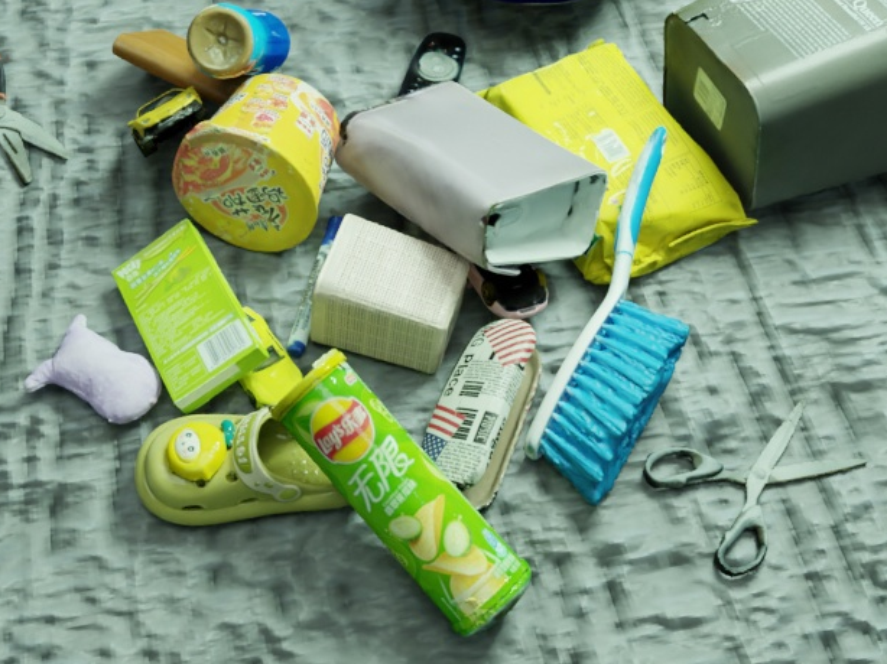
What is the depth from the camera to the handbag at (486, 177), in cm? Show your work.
Edge pixels: (357, 112), (588, 248)
Actual size parallel to the image plane ≈ 23.1 cm
Size in the image = √((588 − 357)² + (248 − 112)²) = 268 px
Focal length ≈ 1330 px
Distance = focal length × actual size ÷ size in the image = 1330 × 23.1 ÷ 268 = 114.6 cm
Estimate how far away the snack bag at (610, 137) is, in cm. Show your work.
Edge pixels: (562, 58), (674, 261)
Actual size parallel to the image plane ≈ 21.2 cm
Size in the image = √((674 − 562)² + (261 − 58)²) = 232 px
Distance = focal length × actual size ÷ size in the image = 1330 × 21.2 ÷ 232 = 121.5 cm
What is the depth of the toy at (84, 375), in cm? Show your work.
Edge pixels: (56, 350), (147, 413)
Actual size parallel to the image plane ≈ 9.2 cm
Size in the image = √((147 − 56)² + (413 − 350)²) = 111 px
Distance = focal length × actual size ÷ size in the image = 1330 × 9.2 ÷ 111 = 110.2 cm
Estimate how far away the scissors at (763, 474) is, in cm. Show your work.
Edge pixels: (728, 578), (852, 458)
Actual size parallel to the image plane ≈ 13.3 cm
Size in the image = √((852 − 728)² + (578 − 458)²) = 173 px
Distance = focal length × actual size ÷ size in the image = 1330 × 13.3 ÷ 173 = 102.2 cm
